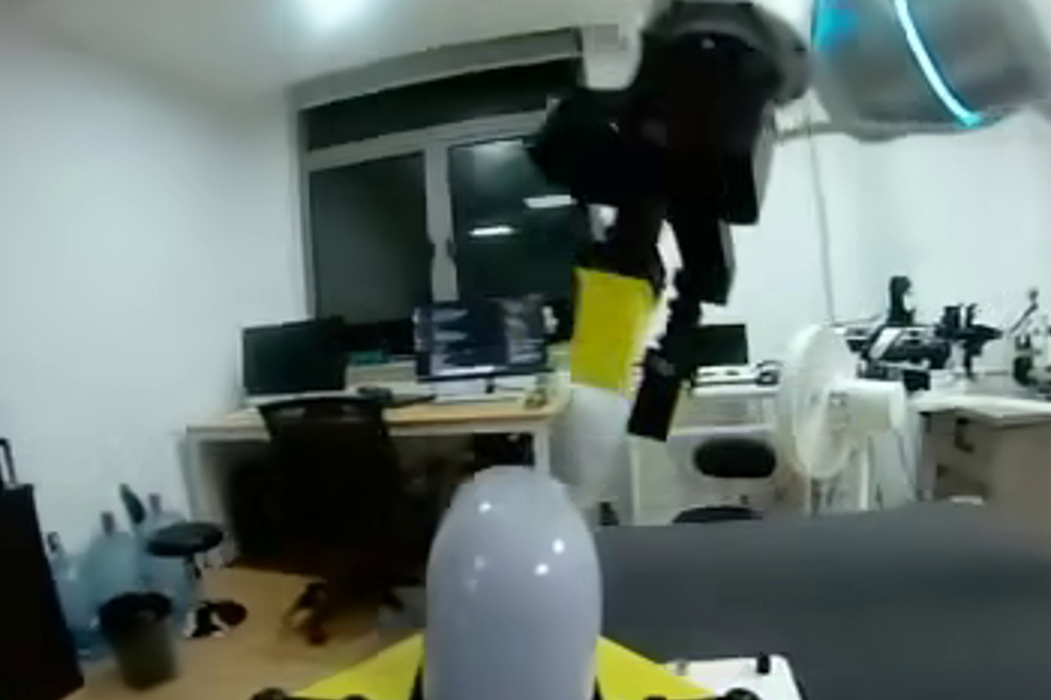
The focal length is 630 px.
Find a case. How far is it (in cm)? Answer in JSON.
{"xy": [511, 623], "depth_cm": 8.0}
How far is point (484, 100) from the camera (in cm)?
310.3
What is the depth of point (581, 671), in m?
0.084
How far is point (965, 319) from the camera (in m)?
1.575
